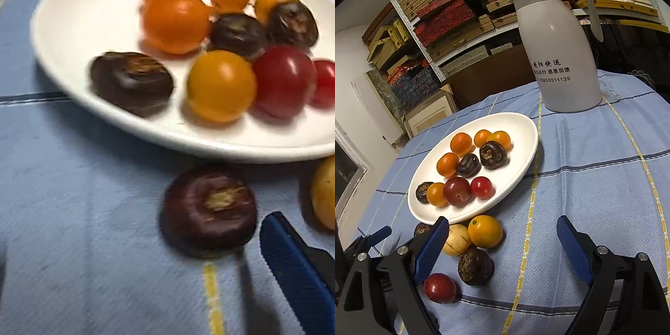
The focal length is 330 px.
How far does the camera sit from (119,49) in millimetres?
212

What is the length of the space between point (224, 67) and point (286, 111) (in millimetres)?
44

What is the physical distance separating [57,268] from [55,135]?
3.02 inches

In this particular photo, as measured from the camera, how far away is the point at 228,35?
0.20 m

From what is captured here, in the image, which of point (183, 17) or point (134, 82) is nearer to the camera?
point (134, 82)

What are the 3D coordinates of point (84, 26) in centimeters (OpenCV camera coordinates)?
(-5.9, -10.3, 21.6)

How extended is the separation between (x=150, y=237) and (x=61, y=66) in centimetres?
9.8

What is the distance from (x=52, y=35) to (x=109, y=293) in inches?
6.03

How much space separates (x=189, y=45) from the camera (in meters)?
0.20

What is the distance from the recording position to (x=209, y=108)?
157 mm

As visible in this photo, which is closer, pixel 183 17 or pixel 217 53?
pixel 217 53

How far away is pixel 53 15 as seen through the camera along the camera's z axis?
19.6cm

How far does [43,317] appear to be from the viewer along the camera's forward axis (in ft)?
0.38

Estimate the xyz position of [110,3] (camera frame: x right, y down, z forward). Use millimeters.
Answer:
(-45, -136, 242)

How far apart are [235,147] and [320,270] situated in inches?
2.45

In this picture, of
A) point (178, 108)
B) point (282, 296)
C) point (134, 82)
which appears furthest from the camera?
point (178, 108)

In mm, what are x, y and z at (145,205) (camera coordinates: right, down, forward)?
(-10, 18, 152)

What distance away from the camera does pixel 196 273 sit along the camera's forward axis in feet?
0.44

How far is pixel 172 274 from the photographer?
0.13 m

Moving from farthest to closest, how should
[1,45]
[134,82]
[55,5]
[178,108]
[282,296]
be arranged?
[1,45] > [55,5] > [178,108] > [134,82] > [282,296]

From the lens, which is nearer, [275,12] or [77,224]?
[77,224]

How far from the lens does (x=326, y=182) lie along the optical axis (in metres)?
0.14

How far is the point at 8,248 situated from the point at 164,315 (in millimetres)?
74
